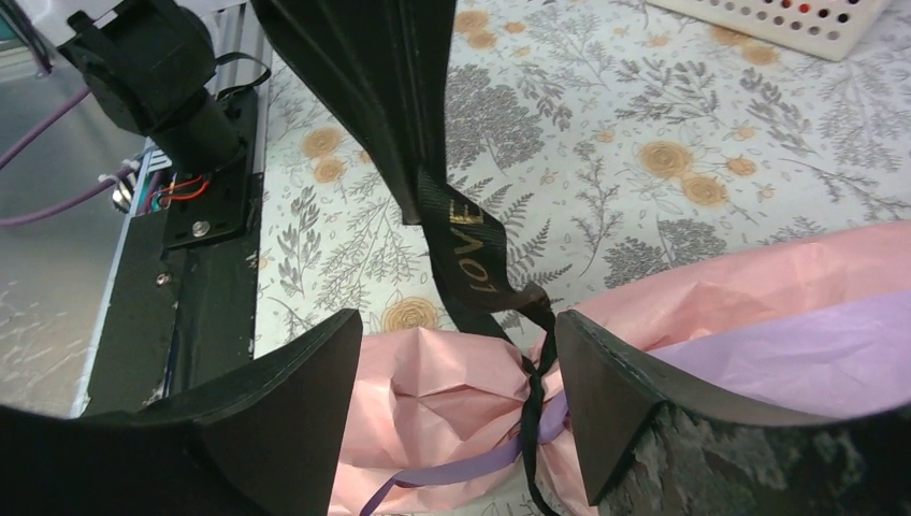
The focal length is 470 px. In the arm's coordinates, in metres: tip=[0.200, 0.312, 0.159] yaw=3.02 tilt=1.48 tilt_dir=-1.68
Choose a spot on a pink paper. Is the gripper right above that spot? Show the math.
Pink paper: pixel (440, 387)
Where the gripper would land: (485, 409)
Offset right in the picture ≈ -0.021 m
Offset up in the picture ≈ 0.010 m
Picture right, in the arm's axes = (cos(yaw), sin(yaw)) = (cos(3.02), sin(3.02)) = (-0.993, 0.121)
Picture up, in the arm's axes = (-sin(yaw), cos(yaw)) = (-0.121, -0.993)
Move = offset right × picture right + offset up × picture up = -0.021 × (-0.993, 0.121) + 0.010 × (-0.121, -0.993) = (0.020, -0.012) m
New position = tip + move = (0.200, 0.312) + (0.020, -0.012) = (0.220, 0.300) m
Length of the move = √(0.020² + (-0.012)²) = 0.023 m
Lined up (within 0.02 m)? 0.023 ≥ 0.02, so no
